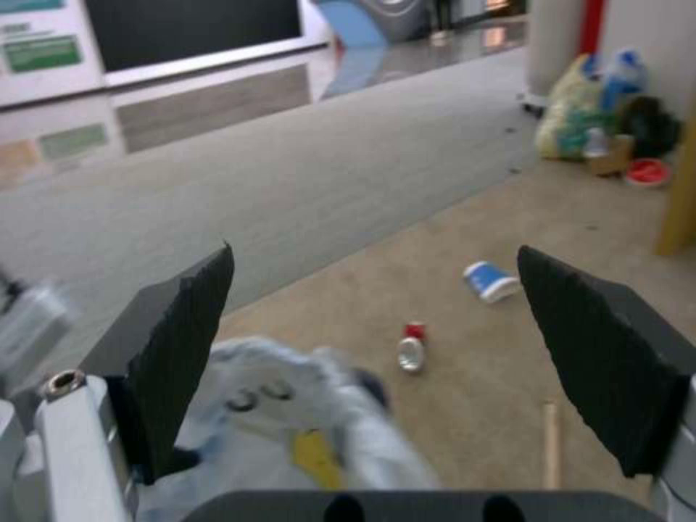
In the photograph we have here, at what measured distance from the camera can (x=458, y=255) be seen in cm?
105.3

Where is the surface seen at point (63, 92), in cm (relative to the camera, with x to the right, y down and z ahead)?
(-324.7, -142.7, 395.1)

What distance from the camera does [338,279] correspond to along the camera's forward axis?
3.396ft

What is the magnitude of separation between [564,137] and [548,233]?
21.92 inches

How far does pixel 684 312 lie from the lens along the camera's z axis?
766 millimetres

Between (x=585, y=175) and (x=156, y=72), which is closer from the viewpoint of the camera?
(x=585, y=175)

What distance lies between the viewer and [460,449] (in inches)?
23.72

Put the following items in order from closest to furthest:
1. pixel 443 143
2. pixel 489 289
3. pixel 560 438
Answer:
pixel 560 438
pixel 489 289
pixel 443 143

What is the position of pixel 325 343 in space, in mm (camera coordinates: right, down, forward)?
(-55, 151, 839)

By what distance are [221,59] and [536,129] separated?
431.9 cm

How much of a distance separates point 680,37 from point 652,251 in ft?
2.402

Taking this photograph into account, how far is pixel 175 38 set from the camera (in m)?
4.510

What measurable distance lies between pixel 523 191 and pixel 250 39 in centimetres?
472.1

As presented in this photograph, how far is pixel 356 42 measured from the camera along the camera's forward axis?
17.592ft

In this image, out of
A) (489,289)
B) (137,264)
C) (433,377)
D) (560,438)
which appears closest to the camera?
(560,438)

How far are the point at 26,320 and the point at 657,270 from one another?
118.8cm

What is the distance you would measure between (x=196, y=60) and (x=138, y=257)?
4079mm

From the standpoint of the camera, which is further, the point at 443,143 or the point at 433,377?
the point at 443,143

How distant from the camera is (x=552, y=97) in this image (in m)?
1.539

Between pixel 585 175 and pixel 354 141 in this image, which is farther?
pixel 354 141

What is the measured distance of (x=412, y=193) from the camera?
1.447 m

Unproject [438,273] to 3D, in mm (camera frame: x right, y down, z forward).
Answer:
(257, 31, 997)

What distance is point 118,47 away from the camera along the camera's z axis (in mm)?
4219
